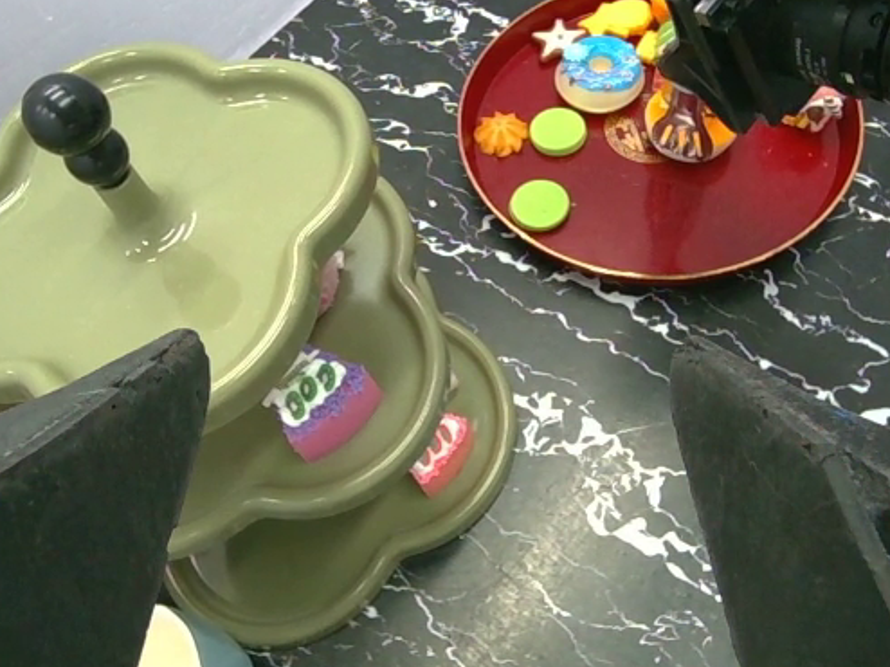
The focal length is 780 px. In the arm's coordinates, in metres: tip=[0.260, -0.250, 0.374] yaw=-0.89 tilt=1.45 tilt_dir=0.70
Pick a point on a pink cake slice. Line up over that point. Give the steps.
Pink cake slice: at (326, 395)
Going straight down, the gripper lands at: (522, 618)
Offset right in the image ≈ -0.080 m
Offset up in the image ≈ 0.073 m
Image right, in the arm's axes = (cos(yaw), sin(yaw)) = (cos(-0.89), sin(-0.89)) = (0.629, -0.777)
Image up, in the arm's axes = (-sin(yaw), cos(yaw)) = (0.777, 0.629)
Move = offset right × image right + offset up × image up = -0.080 × (0.629, -0.777) + 0.073 × (0.777, 0.629) = (0.006, 0.108) m
New position = tip + move = (0.260, -0.250) + (0.006, 0.108) = (0.266, -0.142) m
Distance to move = √(0.006² + 0.108²) = 0.108 m
Lined up before moving (within 0.02 m)? 0.108 ≥ 0.02, so no
